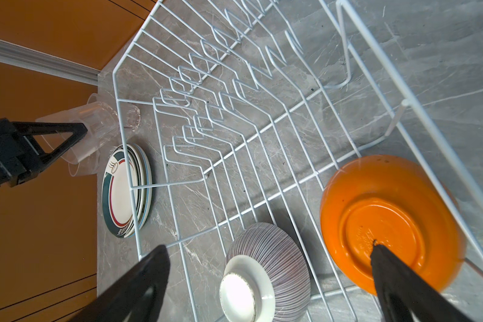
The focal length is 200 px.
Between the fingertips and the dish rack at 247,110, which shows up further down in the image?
The fingertips are further down in the image.
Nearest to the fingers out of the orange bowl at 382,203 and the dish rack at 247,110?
The closer one is the orange bowl.
